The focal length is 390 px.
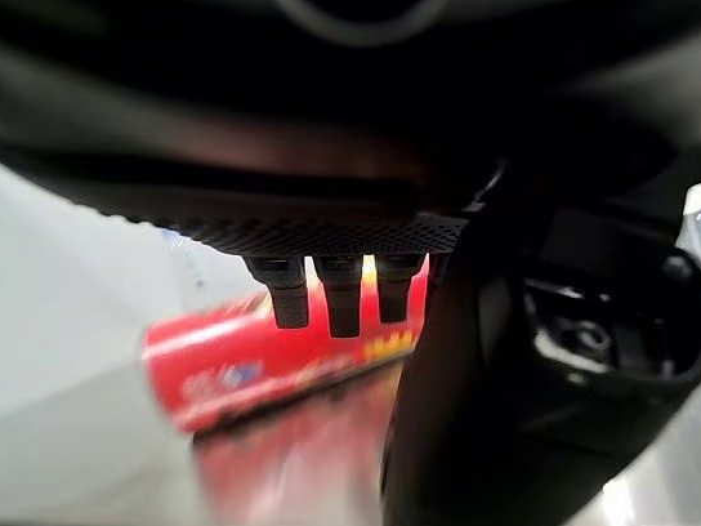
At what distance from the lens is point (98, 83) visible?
4.7 centimetres

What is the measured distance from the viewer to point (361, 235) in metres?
0.075

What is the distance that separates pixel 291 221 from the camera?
6.7cm

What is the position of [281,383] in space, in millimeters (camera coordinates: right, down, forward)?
(-39, 68, 219)

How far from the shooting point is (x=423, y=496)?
2.55 inches

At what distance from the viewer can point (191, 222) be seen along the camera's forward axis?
0.066m

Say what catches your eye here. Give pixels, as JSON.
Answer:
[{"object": "can", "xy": [253, 355]}]

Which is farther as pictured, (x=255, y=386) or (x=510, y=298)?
(x=255, y=386)

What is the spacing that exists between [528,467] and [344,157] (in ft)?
0.161

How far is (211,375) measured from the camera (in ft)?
0.708

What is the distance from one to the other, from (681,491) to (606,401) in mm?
93

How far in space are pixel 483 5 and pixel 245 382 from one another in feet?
0.694

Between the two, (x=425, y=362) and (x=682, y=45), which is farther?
(x=425, y=362)

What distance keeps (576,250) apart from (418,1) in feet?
0.114

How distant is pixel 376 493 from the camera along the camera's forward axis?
0.125m

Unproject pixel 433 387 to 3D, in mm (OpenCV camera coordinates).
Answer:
(13, 20, 59)

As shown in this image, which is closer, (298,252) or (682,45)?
(682,45)

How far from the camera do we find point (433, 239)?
3.06 inches
